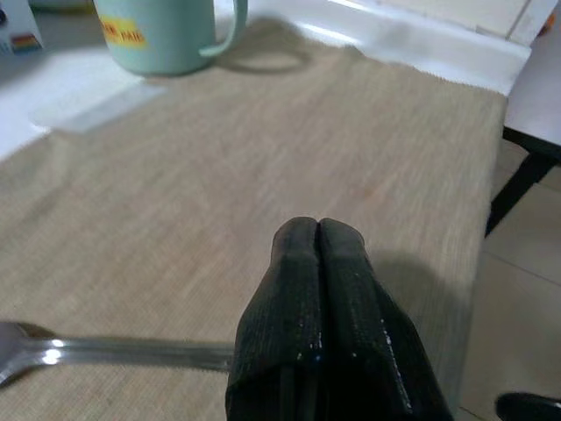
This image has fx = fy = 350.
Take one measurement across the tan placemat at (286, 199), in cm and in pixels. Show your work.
Real span ≈ 24.8 cm
Edges: (20, 152), (482, 235)
Span in pixels = √((482 − 20)² + (235 − 152)²) = 469 px
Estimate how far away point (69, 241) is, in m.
0.15
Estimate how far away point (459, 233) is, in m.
0.18
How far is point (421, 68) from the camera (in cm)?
30.9
